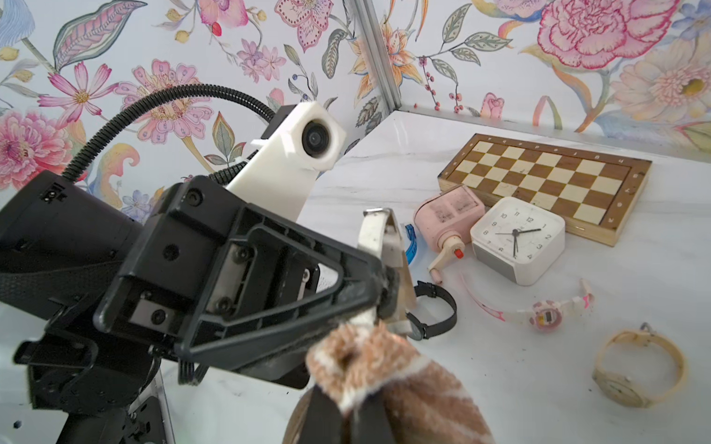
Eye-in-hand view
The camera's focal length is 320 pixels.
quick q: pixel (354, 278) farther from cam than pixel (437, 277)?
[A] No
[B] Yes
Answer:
A
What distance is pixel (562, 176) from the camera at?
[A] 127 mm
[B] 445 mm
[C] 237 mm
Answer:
B
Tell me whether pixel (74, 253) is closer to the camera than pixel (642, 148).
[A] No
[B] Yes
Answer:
B
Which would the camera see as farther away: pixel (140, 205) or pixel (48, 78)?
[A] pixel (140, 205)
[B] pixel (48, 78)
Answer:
A
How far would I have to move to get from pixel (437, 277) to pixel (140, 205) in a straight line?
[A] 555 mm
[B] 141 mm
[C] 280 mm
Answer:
A
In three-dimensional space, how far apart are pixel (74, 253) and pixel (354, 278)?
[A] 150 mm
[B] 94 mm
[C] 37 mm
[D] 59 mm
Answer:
A
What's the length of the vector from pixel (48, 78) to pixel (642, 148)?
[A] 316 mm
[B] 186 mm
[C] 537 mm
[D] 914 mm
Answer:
D
